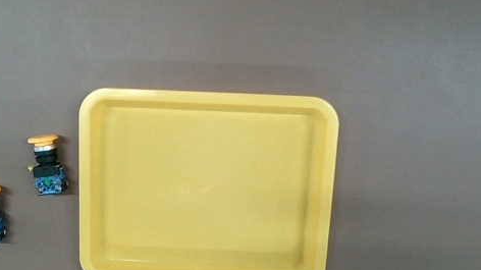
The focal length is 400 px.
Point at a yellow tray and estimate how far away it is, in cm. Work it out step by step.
Position in the image: (208, 186)
Edges: (79, 185), (331, 195)
Size in pixels = sqrt((331 - 79)^2 + (195 - 185)^2) = 252 px
Real size ≈ 33.4 cm
Distance from the camera = focal length * real size / size in pixels = 400 * 33.4 / 252 = 53.0 cm
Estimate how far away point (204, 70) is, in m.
0.525
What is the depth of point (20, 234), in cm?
56.3
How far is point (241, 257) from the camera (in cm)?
56.0
